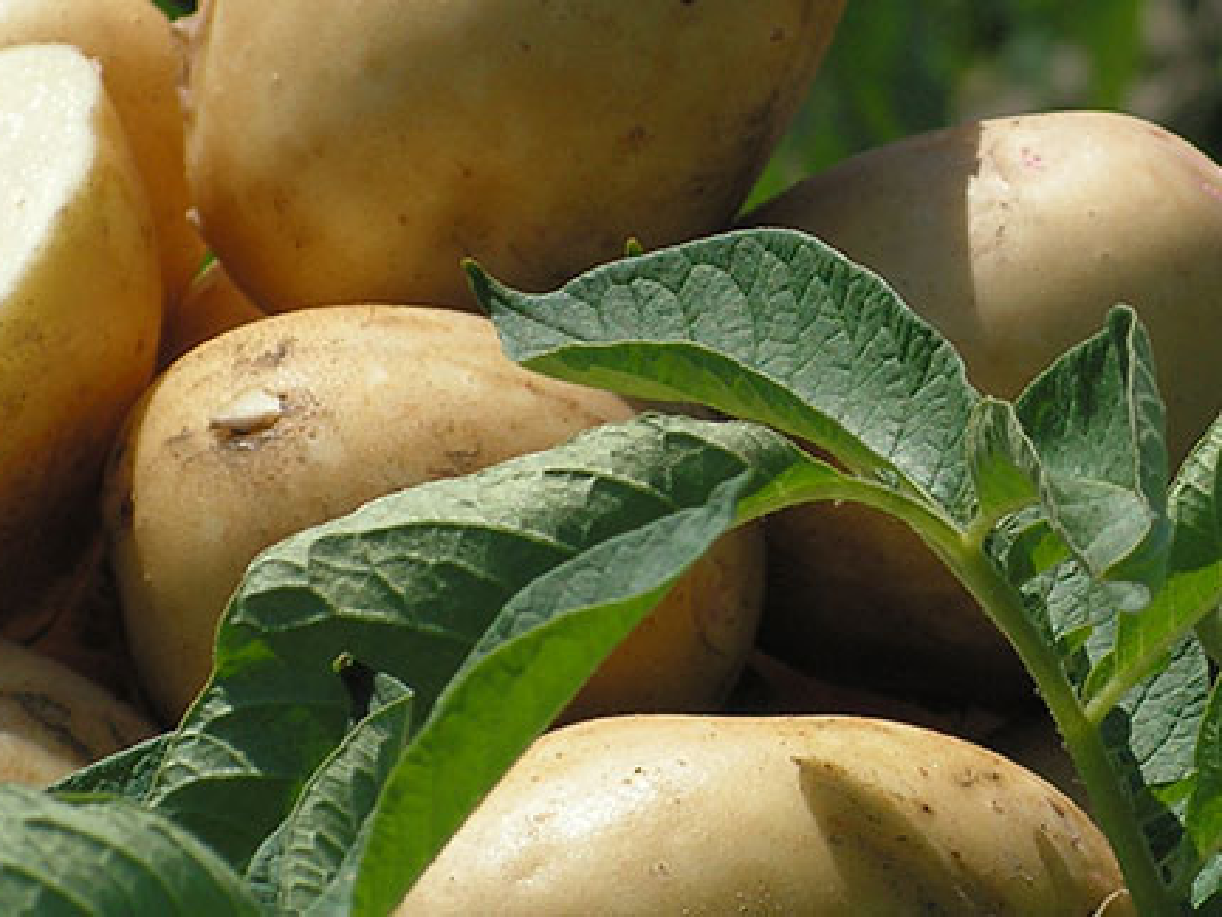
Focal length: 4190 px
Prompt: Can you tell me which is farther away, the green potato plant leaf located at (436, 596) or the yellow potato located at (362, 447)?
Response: The yellow potato

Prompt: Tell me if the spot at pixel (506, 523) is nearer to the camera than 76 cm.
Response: Yep

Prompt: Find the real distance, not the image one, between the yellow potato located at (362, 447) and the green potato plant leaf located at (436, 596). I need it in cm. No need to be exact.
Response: 9 cm

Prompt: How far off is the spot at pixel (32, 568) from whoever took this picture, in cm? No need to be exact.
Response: 52 cm

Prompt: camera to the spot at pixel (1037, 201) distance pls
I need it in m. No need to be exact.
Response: 0.52 m

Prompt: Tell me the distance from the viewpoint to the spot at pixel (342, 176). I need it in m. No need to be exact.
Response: 0.51 m

